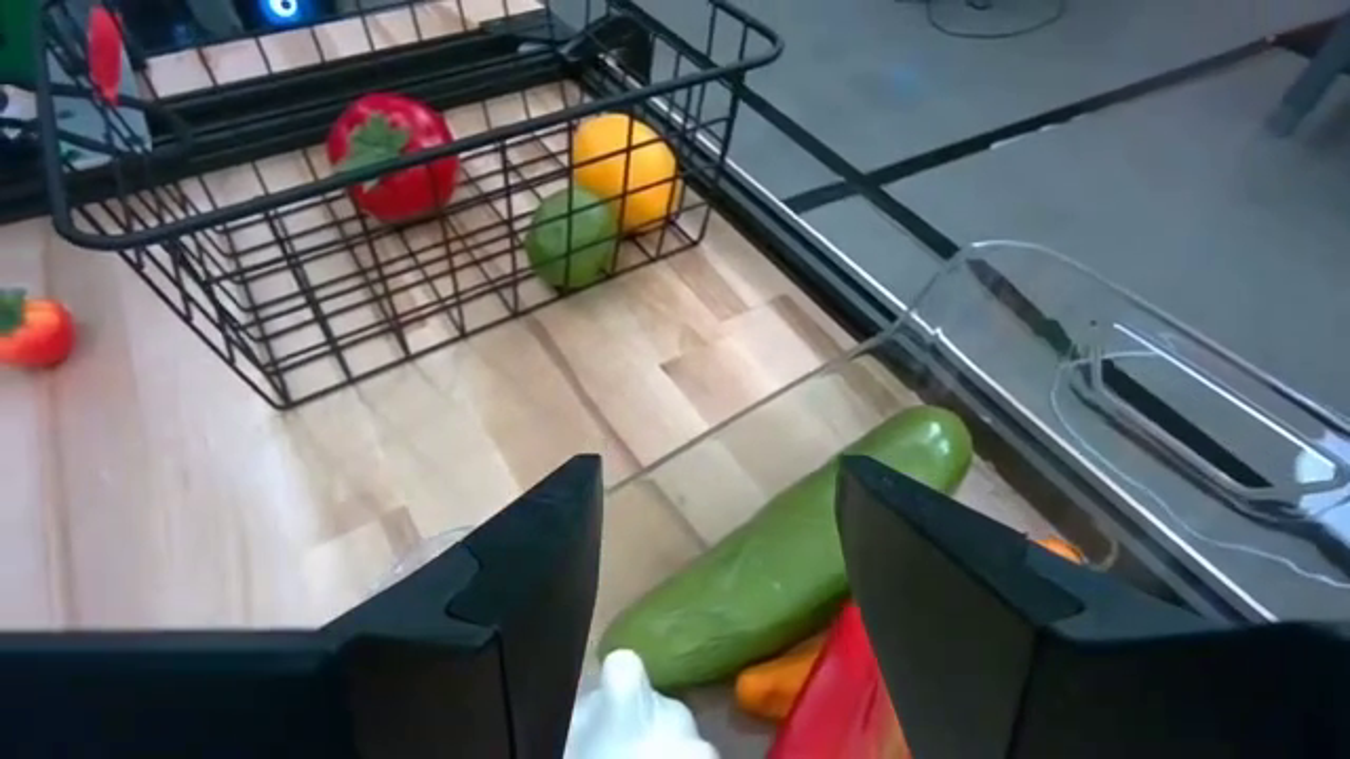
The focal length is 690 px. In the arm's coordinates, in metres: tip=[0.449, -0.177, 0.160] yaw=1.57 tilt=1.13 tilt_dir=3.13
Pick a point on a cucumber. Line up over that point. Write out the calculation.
Cucumber: pixel (762, 589)
Spot straight below the gripper: (702, 727)
Offset right in the picture ≈ 0.021 m
Offset up in the picture ≈ 0.042 m
Picture right, in the arm's axes = (cos(yaw), sin(yaw)) = (cos(1.57), sin(1.57)) = (0.001, 1.000)
Picture up, in the arm's axes = (-sin(yaw), cos(yaw)) = (-1.000, 0.001)
Move = offset right × picture right + offset up × picture up = 0.021 × (0.001, 1.000) + 0.042 × (-1.000, 0.001) = (-0.042, 0.021) m
New position = tip + move = (0.449, -0.177) + (-0.042, 0.021) = (0.407, -0.156) m
Distance to move = √((-0.042)² + 0.021²) = 0.047 m
Lined up before the move (within 0.02 m)? 0.047 ≥ 0.02, so no
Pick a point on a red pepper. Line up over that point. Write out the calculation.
Red pepper: pixel (840, 726)
Spot straight below the gripper: (702, 727)
Offset right in the picture ≈ 0.038 m
Offset up in the picture ≈ -0.002 m
Picture right, in the arm's axes = (cos(yaw), sin(yaw)) = (cos(1.57), sin(1.57)) = (0.001, 1.000)
Picture up, in the arm's axes = (-sin(yaw), cos(yaw)) = (-1.000, 0.001)
Move = offset right × picture right + offset up × picture up = 0.038 × (0.001, 1.000) + (-0.002) × (-1.000, 0.001) = (0.002, 0.038) m
New position = tip + move = (0.449, -0.177) + (0.002, 0.038) = (0.451, -0.139) m
Distance to move = √(0.002² + 0.038²) = 0.038 m
Lined up before the move (within 0.02 m)? 0.038 ≥ 0.02, so no
